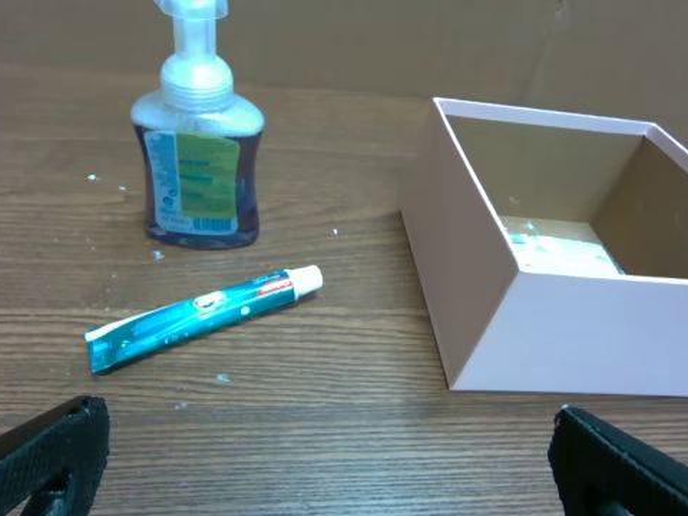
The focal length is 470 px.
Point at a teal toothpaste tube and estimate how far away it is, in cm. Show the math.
Location: (161, 328)
Edge pixels: (89, 354), (318, 269)
Span in the image = √((318 − 89)² + (354 − 269)²) = 244 px
True span ≈ 14.5 cm
Depth = focal length × true span / span in the image = 470 × 14.5 / 244 = 27.9 cm
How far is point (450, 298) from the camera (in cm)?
28.7
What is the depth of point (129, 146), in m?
0.432
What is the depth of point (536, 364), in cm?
26.4
